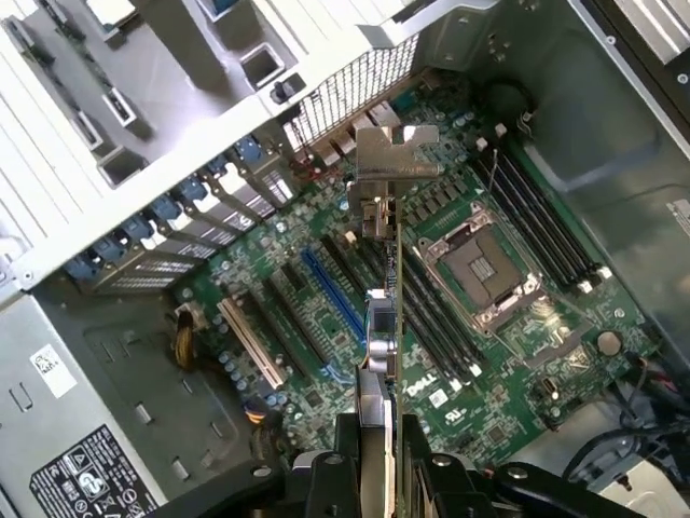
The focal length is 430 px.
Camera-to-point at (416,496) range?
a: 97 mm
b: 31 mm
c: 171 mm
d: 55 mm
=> a
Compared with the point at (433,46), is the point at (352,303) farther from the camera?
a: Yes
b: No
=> a
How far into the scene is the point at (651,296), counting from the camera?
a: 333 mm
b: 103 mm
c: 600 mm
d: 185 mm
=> a
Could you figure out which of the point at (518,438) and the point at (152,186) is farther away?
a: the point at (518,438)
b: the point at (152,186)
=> a
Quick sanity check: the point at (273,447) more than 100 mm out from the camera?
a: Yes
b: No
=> a
